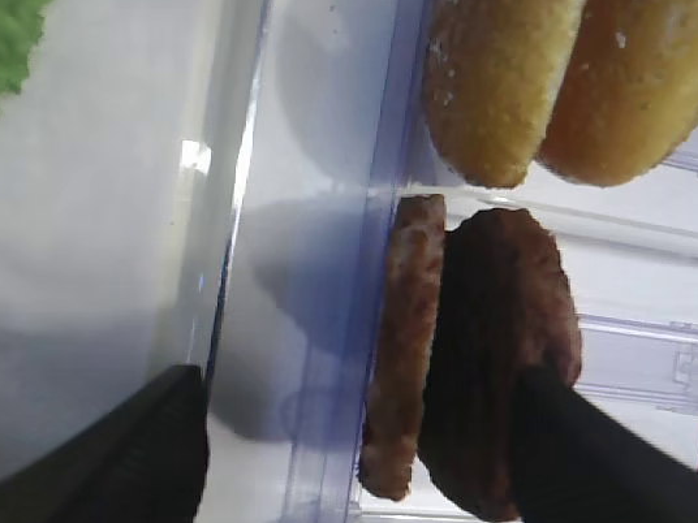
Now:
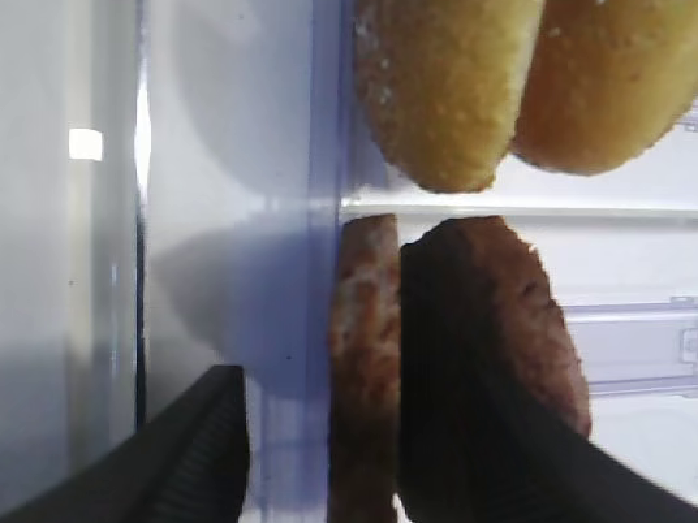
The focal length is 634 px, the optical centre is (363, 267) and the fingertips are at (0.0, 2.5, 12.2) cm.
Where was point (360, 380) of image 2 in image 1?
[408, 299]
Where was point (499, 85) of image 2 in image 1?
[536, 95]
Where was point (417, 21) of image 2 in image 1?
[480, 42]
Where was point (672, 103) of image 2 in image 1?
[673, 132]
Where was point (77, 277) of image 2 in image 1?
[177, 219]
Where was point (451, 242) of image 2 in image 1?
[485, 225]
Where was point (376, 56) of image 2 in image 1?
[445, 68]
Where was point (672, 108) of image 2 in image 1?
[673, 136]
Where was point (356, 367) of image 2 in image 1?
[406, 289]
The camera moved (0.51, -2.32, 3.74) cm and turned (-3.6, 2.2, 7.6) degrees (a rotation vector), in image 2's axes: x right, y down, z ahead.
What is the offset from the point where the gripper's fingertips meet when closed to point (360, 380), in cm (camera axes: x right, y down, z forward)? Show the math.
Match in image 1: (408, 299)
Lens distortion: small
With the camera's turn undone = (408, 299) rotated by (3.6, -2.2, -7.6) degrees = (385, 255)
Parallax in y = 255 - 380 = -125 px
Pixels from centre = 255 - 267 = -12 px
Depth = (focal length * move down - pixels from centre * move ahead) / parallax = (634 * (-2.32) - (-12) * 3.74) / (-125) = (-1470.88 - (-44.88)) / (-125) = -1426 / (-125) = 11.4 cm
Right of the camera = (x - centre x) * depth / focal length = (360 - 363) * 11.4 / 634 = -0.1 cm
Down from the camera = (y - centre y) * depth / focal length = (380 - 267) * 11.4 / 634 = 2.0 cm
From the fingertips = (right, down, depth) - fingertips = (-0.1, 2.0, 11.4) - (0.0, 2.5, 12.2) = (-0.1, -0.5, -0.8) cm
Between the fingers? yes
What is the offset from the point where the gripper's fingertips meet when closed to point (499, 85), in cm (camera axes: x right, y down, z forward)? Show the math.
Match in image 1: (536, 95)
Lens distortion: small
With the camera's turn undone = (536, 95) rotated by (3.6, -2.2, -7.6) degrees = (486, 33)
Parallax in y = 33 - 85 = -52 px
Pixels from centre = 33 - 267 = -234 px
Depth = (focal length * move down - pixels from centre * move ahead) / parallax = (634 * (-2.32) - (-234) * 3.74) / (-52) = (-1470.88 - (-875.16)) / (-52) = -595.72 / (-52) = 11.5 cm
Right of the camera = (x - centre x) * depth / focal length = (499 - 363) * 11.5 / 634 = 2.5 cm
Down from the camera = (y - centre y) * depth / focal length = (85 - 267) * 11.5 / 634 = -3.3 cm
From the fingertips = (right, down, depth) - fingertips = (2.5, -3.3, 11.5) - (0.0, 2.5, 12.2) = (2.5, -5.8, -0.7) cm
Between the fingers? no
